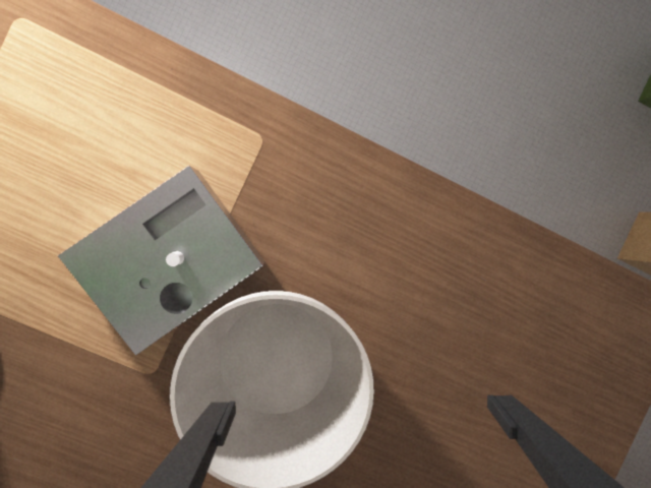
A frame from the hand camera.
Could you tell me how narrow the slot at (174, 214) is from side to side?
about 19 mm

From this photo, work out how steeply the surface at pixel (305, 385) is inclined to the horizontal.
about 0 deg

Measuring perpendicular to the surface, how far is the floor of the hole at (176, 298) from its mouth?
about 36 mm

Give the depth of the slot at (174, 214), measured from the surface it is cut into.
about 13 mm

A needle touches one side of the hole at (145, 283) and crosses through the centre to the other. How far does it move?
about 10 mm

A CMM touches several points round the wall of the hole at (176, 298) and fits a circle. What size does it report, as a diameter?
about 30 mm

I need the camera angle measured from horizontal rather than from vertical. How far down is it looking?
about 84 deg

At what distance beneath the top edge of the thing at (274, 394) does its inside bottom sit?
about 89 mm

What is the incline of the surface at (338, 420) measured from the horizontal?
about 76 deg

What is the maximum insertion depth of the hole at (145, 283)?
about 5 mm

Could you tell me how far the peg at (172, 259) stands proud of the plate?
about 16 mm

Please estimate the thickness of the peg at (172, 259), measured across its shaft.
about 12 mm

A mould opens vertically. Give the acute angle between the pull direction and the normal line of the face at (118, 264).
about 0 deg

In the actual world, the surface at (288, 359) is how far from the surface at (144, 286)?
about 164 mm

